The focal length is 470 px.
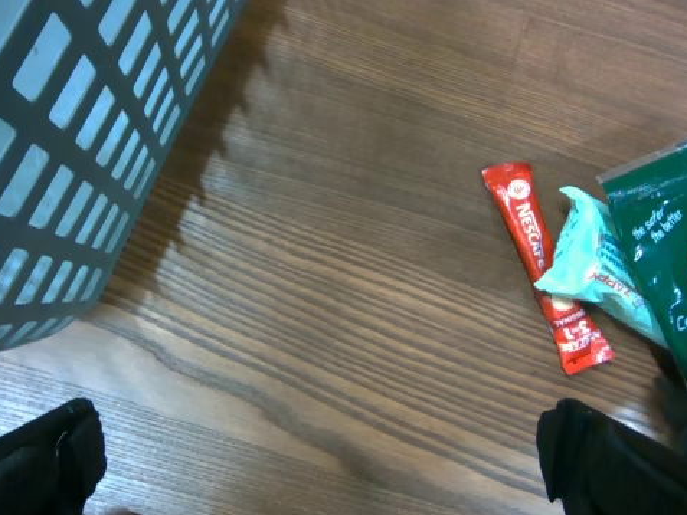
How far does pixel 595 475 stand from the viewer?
0.083 metres

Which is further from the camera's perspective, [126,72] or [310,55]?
[310,55]

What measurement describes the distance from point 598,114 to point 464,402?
0.788 ft

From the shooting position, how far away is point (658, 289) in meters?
0.305

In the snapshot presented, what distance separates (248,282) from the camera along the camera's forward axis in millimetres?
319

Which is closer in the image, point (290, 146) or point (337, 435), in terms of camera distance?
point (337, 435)

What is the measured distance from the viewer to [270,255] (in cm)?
32.4

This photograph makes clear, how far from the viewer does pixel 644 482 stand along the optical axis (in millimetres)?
70

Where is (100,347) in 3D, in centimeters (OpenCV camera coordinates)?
(-16.2, 6.0, 30.4)

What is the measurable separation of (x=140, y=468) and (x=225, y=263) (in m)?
0.143

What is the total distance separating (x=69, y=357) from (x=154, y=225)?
0.104 m

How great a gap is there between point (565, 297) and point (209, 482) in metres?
0.267

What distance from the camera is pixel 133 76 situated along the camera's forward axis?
216 millimetres

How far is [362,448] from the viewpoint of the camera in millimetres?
309

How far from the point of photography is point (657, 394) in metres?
0.331

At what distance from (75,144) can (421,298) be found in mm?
228

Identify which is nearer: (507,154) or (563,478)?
(563,478)

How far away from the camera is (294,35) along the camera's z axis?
1.150 ft

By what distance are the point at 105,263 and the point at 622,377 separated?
0.358 meters

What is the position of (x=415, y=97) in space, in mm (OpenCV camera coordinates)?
(53, -120, 351)

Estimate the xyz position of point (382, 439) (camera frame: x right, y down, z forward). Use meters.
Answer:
(0.026, 0.121, 0.311)

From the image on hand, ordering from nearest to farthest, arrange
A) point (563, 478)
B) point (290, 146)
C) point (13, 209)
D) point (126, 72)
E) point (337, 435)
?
point (563, 478) < point (13, 209) < point (126, 72) < point (337, 435) < point (290, 146)

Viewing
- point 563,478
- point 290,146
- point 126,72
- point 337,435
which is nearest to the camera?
point 563,478
